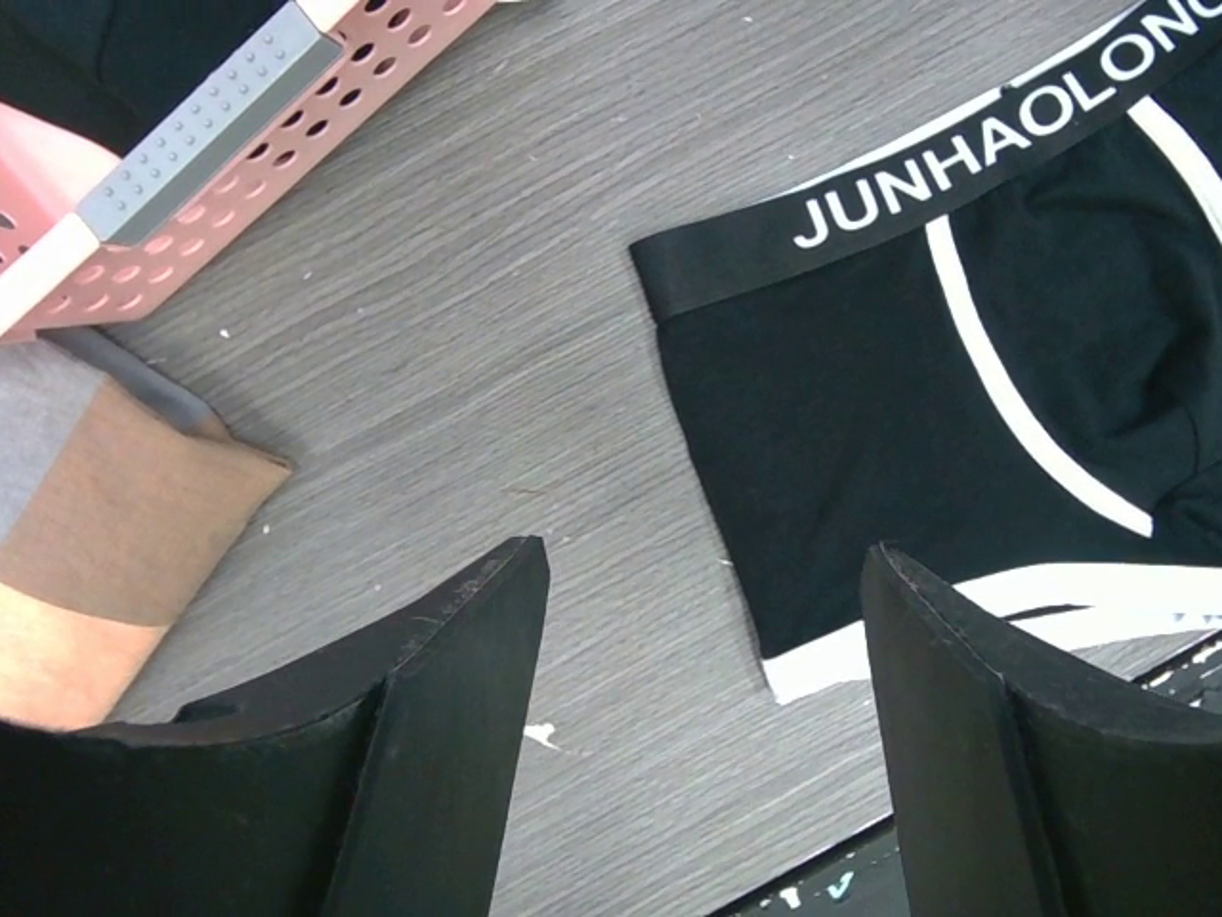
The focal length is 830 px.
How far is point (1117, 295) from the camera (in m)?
0.32
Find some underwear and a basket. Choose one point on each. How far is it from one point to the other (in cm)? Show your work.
Underwear: at (1064, 352), depth ≈ 32.1 cm
Basket: at (62, 234), depth ≈ 20.9 cm
Gap across the image ≈ 30.4 cm
Depth gap = 32.1 − 20.9 = 11.2 cm
Distance = √(gap across the image² + depth gap²) = √(30.4² + 11.2²) = 32.4 cm
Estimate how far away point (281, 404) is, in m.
0.30
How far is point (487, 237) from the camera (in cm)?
30.5
